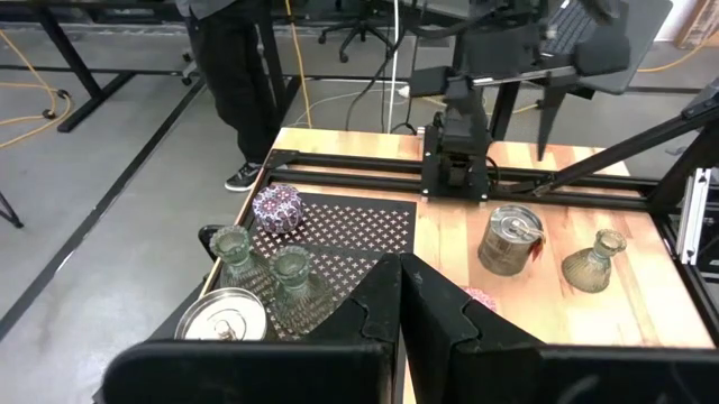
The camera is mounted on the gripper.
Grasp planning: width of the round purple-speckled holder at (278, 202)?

Around 60 mm.

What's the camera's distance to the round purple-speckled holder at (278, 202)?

Around 457 mm.

